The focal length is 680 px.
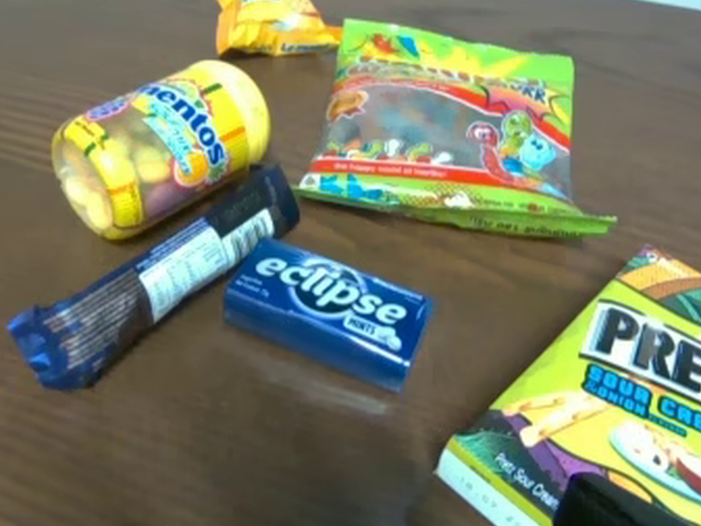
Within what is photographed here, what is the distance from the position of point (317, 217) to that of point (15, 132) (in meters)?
0.172

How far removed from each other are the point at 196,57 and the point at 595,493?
0.390m

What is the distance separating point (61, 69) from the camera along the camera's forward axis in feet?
1.287

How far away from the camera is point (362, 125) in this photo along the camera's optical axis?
35.2cm

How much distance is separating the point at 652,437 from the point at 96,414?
7.53 inches

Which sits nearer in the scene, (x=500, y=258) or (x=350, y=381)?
(x=350, y=381)

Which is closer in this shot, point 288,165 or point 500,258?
point 500,258

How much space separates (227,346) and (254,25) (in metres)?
0.227

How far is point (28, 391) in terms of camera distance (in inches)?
9.51

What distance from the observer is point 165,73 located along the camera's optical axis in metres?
0.405

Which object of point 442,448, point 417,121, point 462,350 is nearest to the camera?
point 442,448

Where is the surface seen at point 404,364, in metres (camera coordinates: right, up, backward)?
(0.019, -0.038, -0.257)

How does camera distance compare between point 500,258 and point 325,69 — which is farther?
point 325,69

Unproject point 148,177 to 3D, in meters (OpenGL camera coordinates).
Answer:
(-0.085, 0.036, -0.275)

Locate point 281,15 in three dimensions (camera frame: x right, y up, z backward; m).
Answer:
(-0.043, 0.153, -0.417)

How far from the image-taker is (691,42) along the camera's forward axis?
530mm

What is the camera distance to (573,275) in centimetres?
33.6

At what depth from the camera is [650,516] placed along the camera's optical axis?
3.33 inches

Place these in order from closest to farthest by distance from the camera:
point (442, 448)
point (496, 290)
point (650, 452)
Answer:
point (650, 452)
point (442, 448)
point (496, 290)

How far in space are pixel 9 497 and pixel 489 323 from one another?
0.672ft

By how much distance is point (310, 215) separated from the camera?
13.23 inches

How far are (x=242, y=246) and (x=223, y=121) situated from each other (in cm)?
5.8

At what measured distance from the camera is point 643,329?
10.86 inches
